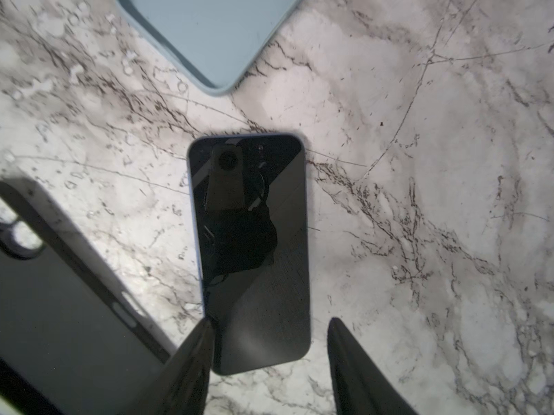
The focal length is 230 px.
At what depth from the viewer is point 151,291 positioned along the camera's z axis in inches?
5.73

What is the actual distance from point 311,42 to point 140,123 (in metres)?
0.115

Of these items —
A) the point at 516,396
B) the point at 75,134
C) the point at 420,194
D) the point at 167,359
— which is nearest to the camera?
the point at 75,134

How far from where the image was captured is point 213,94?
0.136 meters

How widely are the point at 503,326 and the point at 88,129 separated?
1.159 ft

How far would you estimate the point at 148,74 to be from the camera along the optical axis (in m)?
0.128

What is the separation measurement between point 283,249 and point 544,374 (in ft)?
0.993

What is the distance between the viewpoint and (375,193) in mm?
171

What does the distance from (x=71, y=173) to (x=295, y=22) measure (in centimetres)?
15.6

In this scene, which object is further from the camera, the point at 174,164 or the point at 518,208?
the point at 518,208

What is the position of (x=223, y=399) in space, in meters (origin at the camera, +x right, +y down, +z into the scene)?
(-0.038, 0.127, 0.168)

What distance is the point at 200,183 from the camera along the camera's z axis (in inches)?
5.29

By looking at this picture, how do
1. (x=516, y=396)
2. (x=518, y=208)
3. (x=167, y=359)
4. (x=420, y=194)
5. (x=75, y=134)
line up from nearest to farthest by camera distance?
(x=75, y=134) < (x=167, y=359) < (x=420, y=194) < (x=518, y=208) < (x=516, y=396)

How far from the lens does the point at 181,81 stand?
132 millimetres

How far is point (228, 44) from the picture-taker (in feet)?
0.441

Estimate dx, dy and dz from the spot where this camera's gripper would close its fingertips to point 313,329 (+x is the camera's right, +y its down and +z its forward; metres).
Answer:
(0.030, 0.037, 0.080)

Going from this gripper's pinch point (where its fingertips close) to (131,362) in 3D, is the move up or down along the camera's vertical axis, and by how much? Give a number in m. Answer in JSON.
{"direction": "down", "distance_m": 0.042}

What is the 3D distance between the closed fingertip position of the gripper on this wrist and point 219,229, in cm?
6.5

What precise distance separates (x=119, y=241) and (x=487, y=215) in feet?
0.901

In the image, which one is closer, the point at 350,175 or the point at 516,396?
the point at 350,175

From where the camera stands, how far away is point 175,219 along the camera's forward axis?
0.143 meters

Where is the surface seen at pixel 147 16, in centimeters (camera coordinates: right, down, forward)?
(-7.1, -9.9, 12.3)

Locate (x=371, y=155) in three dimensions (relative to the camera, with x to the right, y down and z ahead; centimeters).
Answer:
(6.7, -3.5, 16.6)

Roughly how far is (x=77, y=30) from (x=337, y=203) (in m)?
0.177

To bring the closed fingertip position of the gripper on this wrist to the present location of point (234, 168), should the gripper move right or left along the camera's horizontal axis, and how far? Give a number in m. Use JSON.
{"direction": "left", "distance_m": 0.022}

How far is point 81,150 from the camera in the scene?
0.413 ft
